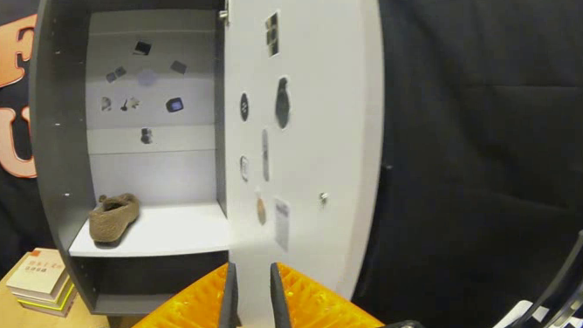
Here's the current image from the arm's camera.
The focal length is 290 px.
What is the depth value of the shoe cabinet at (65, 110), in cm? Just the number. 42.6
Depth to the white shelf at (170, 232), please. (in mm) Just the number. 533
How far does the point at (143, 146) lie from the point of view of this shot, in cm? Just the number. 65.8
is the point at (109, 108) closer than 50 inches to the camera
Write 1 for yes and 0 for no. 1
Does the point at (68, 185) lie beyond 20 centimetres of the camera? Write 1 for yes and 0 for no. 1
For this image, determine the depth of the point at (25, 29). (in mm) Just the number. 516
